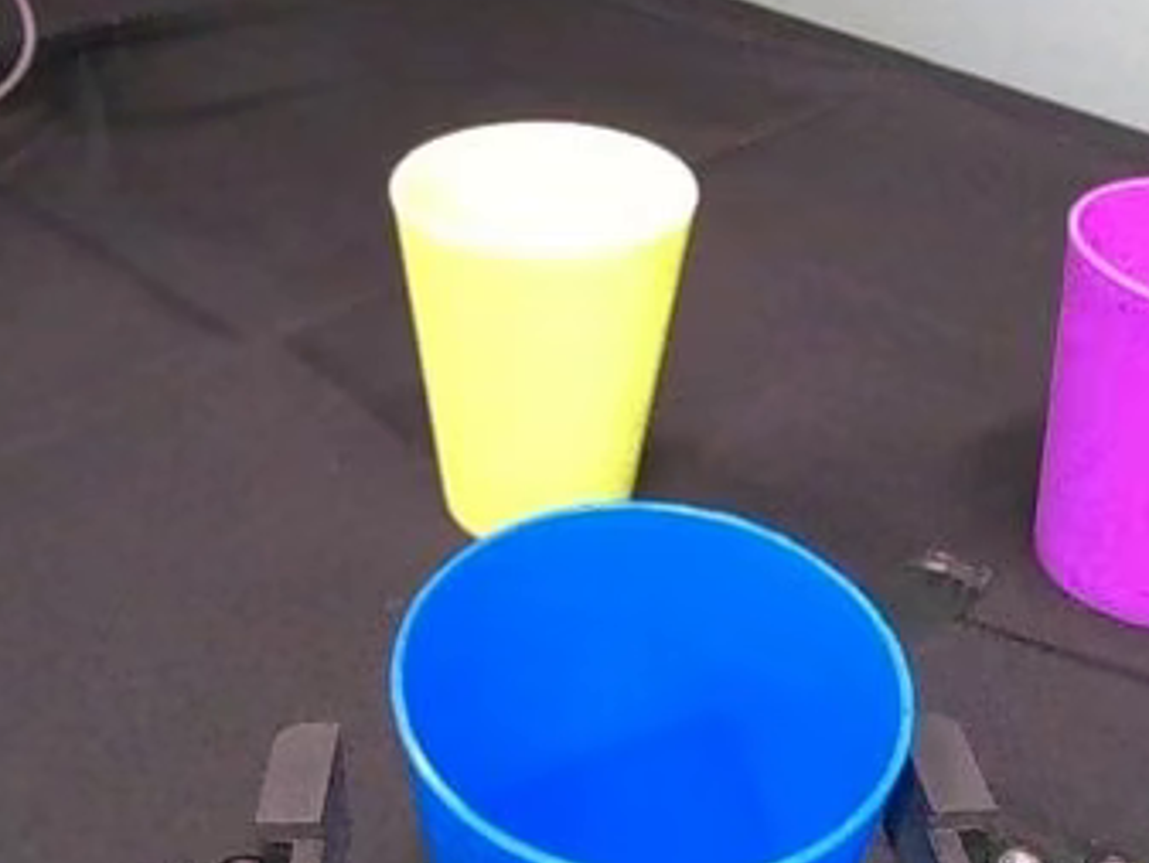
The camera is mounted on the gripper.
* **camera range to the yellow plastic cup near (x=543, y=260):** 25 centimeters.
